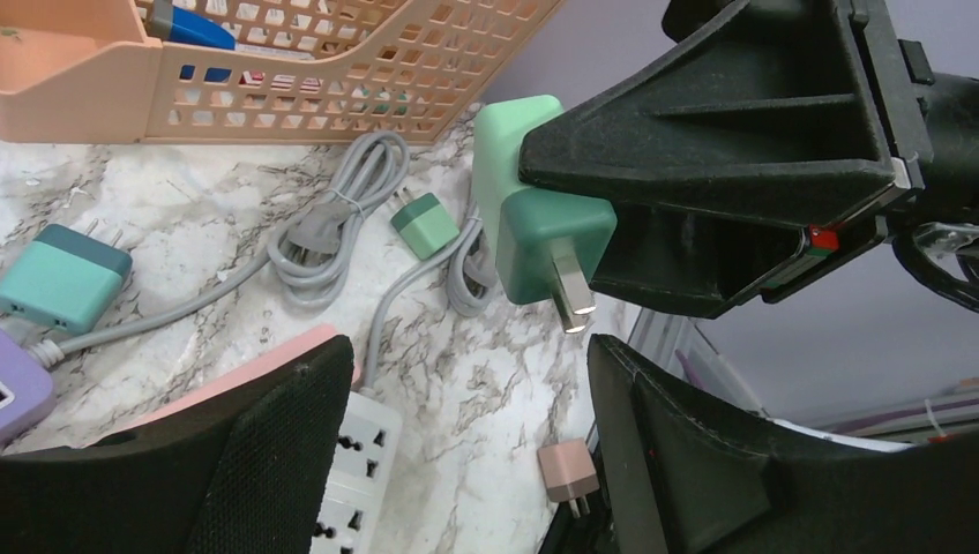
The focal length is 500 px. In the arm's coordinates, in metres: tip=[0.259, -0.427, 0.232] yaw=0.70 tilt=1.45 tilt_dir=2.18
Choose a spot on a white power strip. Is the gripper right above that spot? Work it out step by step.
White power strip: pixel (358, 479)
Going straight down, the gripper lands at: (469, 345)
Offset right in the image ≈ 0.051 m (as if seen from straight overhead; perspective puts the point's pixel left of the landing spot)
Offset up in the image ≈ -0.006 m
Image right, in the arm's axes = (cos(yaw), sin(yaw)) = (cos(0.70), sin(0.70)) = (0.765, 0.644)
Image up, in the arm's axes = (-sin(yaw), cos(yaw)) = (-0.644, 0.765)
Move = offset right × image right + offset up × image up = 0.051 × (0.765, 0.644) + (-0.006) × (-0.644, 0.765) = (0.043, 0.028) m
Goal = tip + move = (0.259, -0.427) + (0.043, 0.028) = (0.302, -0.399) m
Distance to move = √(0.043² + 0.028²) = 0.051 m
Lined up (within 0.02 m)? 0.051 ≥ 0.02, so no
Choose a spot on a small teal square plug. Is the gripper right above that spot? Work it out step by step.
Small teal square plug: pixel (62, 282)
Going straight down, the gripper lands at: (469, 345)
Offset right in the image ≈ -0.120 m
Offset up in the image ≈ 0.071 m
Image right, in the arm's axes = (cos(yaw), sin(yaw)) = (cos(0.70), sin(0.70)) = (0.765, 0.644)
Image up, in the arm's axes = (-sin(yaw), cos(yaw)) = (-0.644, 0.765)
Move = offset right × image right + offset up × image up = -0.120 × (0.765, 0.644) + 0.071 × (-0.644, 0.765) = (-0.138, -0.023) m
Goal = tip + move = (0.259, -0.427) + (-0.138, -0.023) = (0.121, -0.450) m
Distance to move = √((-0.138)² + (-0.023)²) = 0.140 m
Lined up (within 0.02 m)? 0.140 ≥ 0.02, so no
